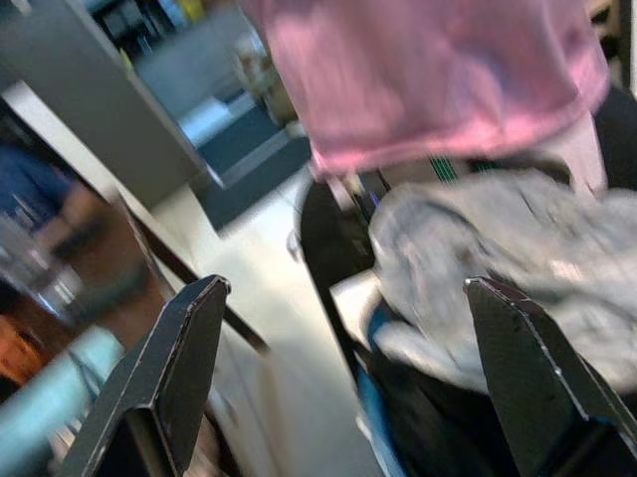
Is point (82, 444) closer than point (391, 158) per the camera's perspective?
Yes

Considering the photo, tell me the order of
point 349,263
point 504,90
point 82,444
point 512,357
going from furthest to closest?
point 349,263 > point 504,90 > point 512,357 > point 82,444

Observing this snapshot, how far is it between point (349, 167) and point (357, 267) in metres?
0.141

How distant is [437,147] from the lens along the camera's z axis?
43.2 cm

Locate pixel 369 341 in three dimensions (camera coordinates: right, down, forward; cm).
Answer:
(4.4, 9.0, 35.2)

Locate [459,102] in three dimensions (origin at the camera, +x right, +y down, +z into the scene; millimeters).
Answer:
(135, -131, 389)

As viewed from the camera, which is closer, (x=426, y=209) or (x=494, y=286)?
(x=494, y=286)

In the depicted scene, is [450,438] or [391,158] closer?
[450,438]

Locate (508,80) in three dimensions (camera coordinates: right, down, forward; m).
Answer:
(0.174, -0.145, 0.370)

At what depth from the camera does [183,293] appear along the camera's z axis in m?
0.095

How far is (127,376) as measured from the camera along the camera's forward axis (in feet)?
0.233

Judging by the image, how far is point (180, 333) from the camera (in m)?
0.080

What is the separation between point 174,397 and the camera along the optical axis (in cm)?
7.3

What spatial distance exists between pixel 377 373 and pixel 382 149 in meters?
0.253

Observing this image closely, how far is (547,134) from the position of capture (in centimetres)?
41.3

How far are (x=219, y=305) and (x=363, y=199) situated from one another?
1.285 feet

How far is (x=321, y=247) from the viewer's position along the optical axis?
0.573m

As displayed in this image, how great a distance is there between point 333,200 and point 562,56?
290mm

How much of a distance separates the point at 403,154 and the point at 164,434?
424 mm

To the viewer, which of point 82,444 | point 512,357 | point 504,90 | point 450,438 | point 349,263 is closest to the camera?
point 82,444

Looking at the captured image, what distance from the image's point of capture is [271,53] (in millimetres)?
465

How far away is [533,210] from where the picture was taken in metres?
0.350

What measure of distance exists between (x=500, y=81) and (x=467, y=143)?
69 mm
